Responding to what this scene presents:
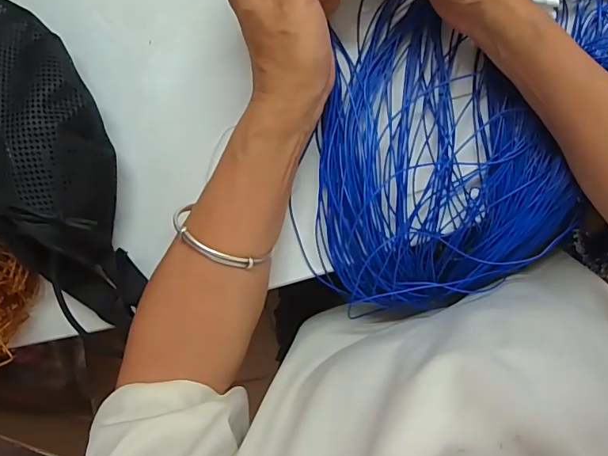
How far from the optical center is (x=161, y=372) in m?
0.293

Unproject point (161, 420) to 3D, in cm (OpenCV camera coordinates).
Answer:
(-8.1, 11.4, 26.1)

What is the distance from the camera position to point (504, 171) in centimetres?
29.7

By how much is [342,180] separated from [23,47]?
0.785 ft

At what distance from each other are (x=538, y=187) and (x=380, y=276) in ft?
0.401

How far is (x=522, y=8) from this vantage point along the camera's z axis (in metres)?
0.223

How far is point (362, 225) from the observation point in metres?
0.324

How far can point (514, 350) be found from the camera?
0.804 ft

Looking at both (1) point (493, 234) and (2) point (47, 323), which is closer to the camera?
(1) point (493, 234)

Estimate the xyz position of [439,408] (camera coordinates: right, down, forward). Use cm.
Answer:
(6.6, 9.1, 22.5)

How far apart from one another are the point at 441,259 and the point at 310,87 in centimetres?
15.6

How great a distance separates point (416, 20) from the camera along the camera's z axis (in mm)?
296

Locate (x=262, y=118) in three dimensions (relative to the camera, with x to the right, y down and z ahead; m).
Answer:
(-0.023, -0.060, 0.264)

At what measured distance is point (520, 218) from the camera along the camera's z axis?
30.4 centimetres

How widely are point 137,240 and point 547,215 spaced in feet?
0.962

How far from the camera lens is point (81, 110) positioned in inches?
11.61

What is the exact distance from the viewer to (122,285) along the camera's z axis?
352mm

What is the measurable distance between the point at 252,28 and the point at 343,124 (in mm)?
91

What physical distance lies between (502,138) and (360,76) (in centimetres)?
10.2
